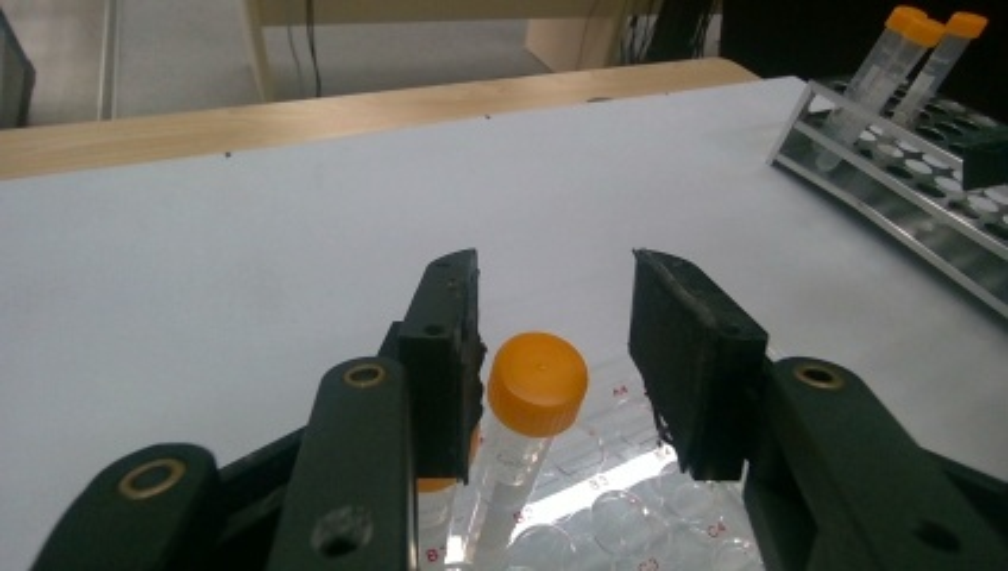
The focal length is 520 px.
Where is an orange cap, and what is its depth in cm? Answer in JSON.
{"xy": [536, 386], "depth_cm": 10.7}
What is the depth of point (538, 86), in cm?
53.6
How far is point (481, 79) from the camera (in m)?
2.06
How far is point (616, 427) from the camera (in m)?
0.24
